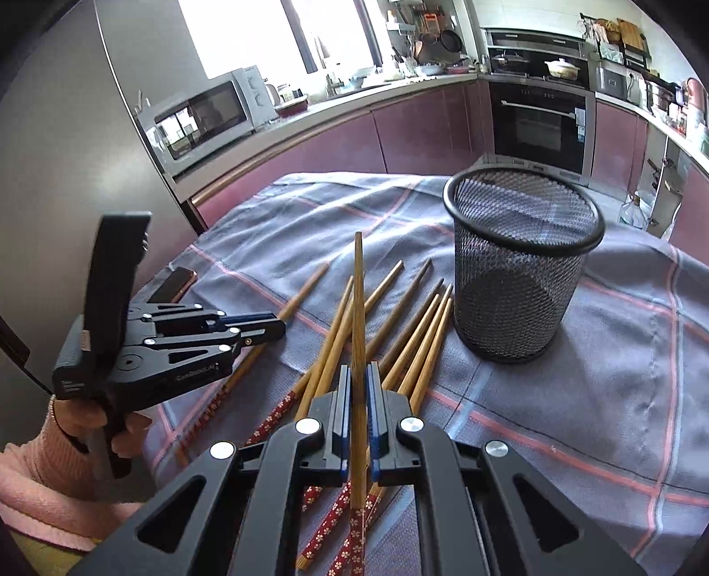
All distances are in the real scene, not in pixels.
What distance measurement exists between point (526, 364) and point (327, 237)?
236 millimetres

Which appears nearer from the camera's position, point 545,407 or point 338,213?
point 545,407

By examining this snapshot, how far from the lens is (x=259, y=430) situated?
16.1 cm

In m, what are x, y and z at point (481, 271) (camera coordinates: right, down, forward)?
(0.063, -0.009, 0.125)

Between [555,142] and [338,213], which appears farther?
[555,142]

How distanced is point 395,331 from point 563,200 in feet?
0.483

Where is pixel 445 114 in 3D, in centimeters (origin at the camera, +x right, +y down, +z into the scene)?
(51.9, -101.5, 130.6)

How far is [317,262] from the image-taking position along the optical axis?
275 mm

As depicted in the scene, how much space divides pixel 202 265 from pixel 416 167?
1.165 meters

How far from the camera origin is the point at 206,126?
0.661 meters

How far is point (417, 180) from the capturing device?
1.083ft

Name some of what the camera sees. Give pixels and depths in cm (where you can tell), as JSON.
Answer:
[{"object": "pink sleeve", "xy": [41, 473]}, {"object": "red flowered handle", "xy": [357, 527], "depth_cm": 9.9}, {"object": "upright black wire-mesh cup", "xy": [525, 274]}]

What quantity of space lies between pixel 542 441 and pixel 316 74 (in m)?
1.659

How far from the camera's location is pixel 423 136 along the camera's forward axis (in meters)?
1.199

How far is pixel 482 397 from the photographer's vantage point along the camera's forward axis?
14.3 centimetres

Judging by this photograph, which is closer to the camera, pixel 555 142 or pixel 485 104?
pixel 555 142

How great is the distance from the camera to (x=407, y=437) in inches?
2.76

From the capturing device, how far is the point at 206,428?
0.567 ft
